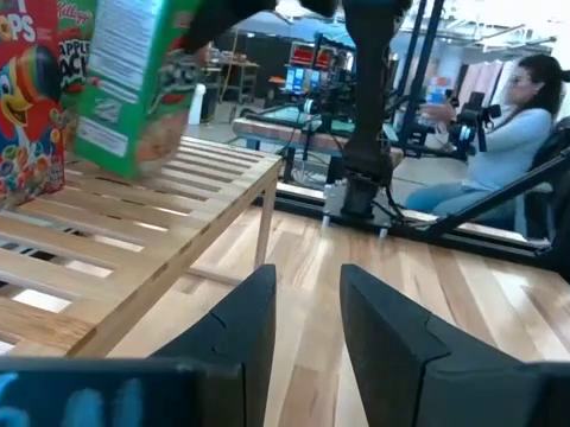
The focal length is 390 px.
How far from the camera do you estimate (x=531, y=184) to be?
65.5 cm

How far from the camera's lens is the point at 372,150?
651mm

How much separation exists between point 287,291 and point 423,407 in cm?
43.1

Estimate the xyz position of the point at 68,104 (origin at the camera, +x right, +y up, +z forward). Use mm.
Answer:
(-143, 72, 250)

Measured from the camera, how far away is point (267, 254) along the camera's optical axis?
572 mm

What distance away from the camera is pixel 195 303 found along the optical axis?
433 millimetres

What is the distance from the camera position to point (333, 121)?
179.9 cm

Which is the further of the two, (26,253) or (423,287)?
(423,287)

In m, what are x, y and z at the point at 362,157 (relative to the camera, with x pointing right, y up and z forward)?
(0.133, 0.097, 0.664)

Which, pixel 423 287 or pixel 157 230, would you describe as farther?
pixel 423 287

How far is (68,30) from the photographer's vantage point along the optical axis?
22.6 centimetres

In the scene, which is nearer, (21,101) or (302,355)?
(21,101)

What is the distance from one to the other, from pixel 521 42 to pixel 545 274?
14.410ft

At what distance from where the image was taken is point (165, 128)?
298 mm

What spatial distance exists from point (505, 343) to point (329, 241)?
289 millimetres

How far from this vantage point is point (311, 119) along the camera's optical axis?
175.8 cm

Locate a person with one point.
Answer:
[501, 132]

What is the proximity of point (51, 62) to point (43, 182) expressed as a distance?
68 mm
